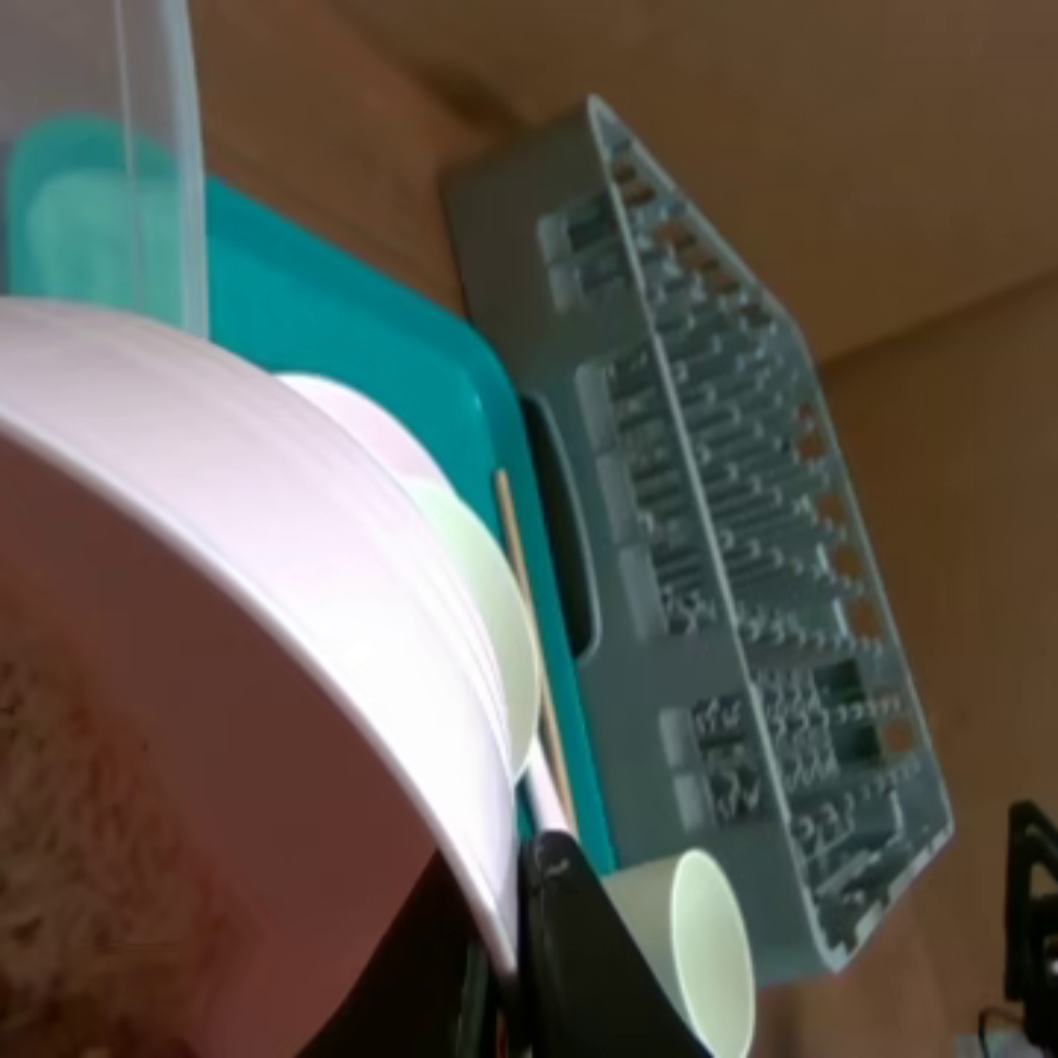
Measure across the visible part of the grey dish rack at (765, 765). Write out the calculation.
Physical size ≈ 46.8 cm
Edge pixels: (564, 118), (827, 972)
Size in pixels = sqrt((827 - 564)^2 + (972 - 118)^2) = 894 px
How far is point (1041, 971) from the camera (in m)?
0.47
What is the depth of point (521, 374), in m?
0.54
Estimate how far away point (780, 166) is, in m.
0.77
